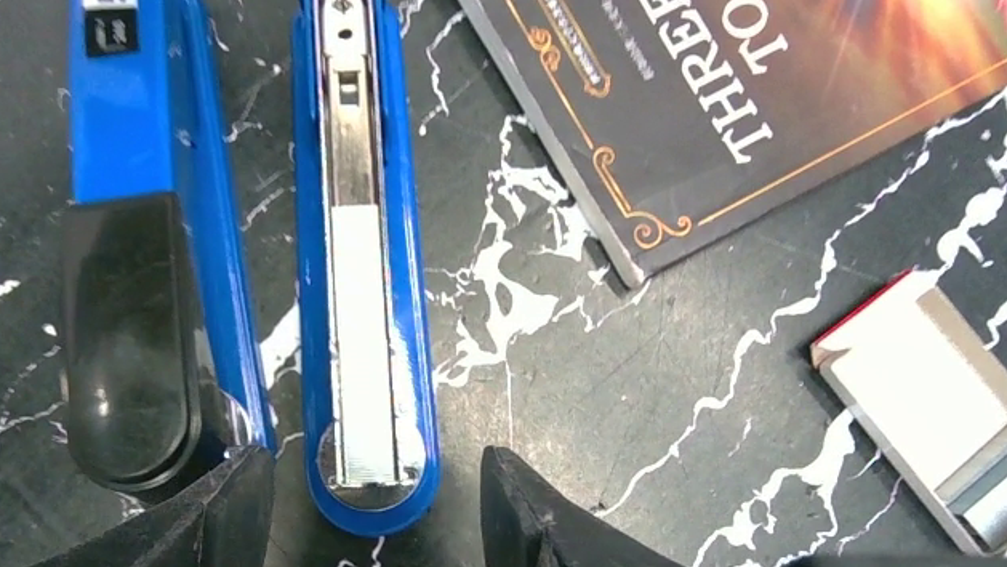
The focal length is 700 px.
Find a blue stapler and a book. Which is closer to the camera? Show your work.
Blue stapler: pixel (372, 452), depth ≈ 16.6 cm
Book: pixel (711, 95), depth ≈ 20.0 cm
Depths: 16.6 < 20.0
Closer: blue stapler
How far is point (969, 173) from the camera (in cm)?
20.9
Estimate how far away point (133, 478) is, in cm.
13.3
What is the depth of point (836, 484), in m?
0.197
